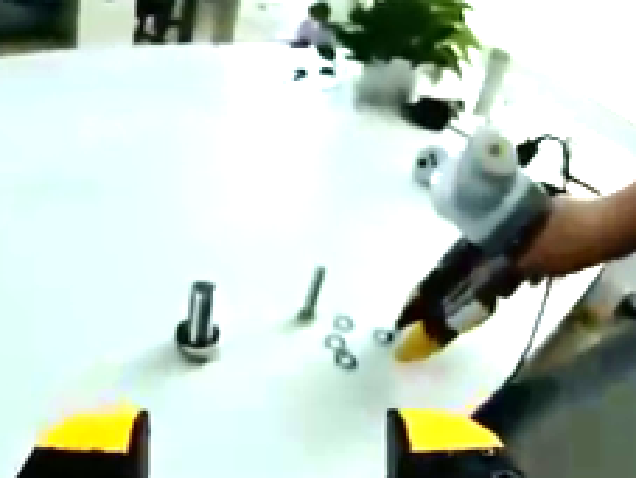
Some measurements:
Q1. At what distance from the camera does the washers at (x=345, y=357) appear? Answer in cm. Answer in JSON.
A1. {"estimate_cm": 38.0}

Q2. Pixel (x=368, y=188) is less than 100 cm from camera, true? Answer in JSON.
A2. {"estimate": true}

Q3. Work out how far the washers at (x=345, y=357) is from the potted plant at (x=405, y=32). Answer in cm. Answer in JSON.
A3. {"estimate_cm": 83.0}

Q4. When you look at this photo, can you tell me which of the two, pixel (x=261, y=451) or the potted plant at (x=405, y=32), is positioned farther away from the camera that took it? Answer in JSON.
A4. {"estimate": "potted plant at (x=405, y=32)"}

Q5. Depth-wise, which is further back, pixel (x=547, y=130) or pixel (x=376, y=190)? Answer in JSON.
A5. {"estimate": "pixel (x=547, y=130)"}

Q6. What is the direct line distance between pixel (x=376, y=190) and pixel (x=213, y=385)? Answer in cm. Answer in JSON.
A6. {"estimate_cm": 41.7}

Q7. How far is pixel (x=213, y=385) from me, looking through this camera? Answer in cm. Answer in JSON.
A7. {"estimate_cm": 32.2}

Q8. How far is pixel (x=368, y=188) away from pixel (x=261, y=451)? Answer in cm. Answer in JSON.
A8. {"estimate_cm": 44.7}

